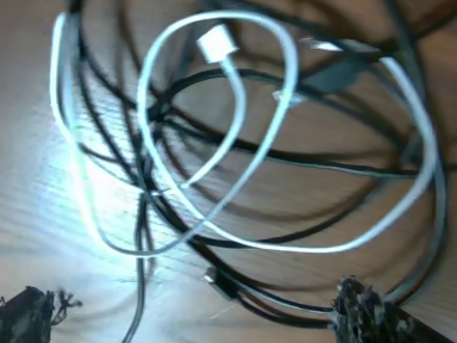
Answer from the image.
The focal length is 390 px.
narrower than 0.04 m, the white plug at <217, 45>? Yes or no?
=> Yes.
